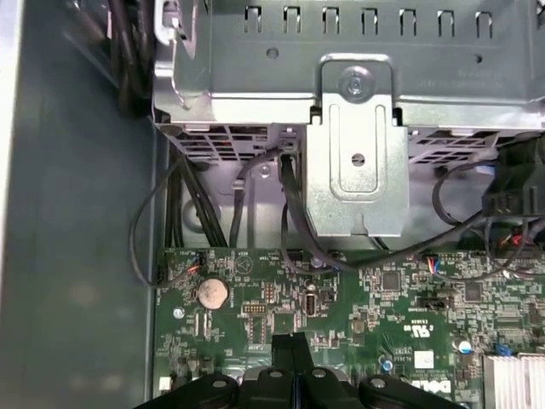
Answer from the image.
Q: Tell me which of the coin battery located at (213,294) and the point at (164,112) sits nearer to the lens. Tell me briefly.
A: Pretty sure it's the point at (164,112).
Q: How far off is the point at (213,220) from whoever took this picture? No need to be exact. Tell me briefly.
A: Its depth is about 246 millimetres.
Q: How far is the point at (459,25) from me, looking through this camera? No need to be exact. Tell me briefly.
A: The camera is 162 millimetres from the point at (459,25).
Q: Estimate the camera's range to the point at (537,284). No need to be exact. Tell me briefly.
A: Its depth is about 235 millimetres.
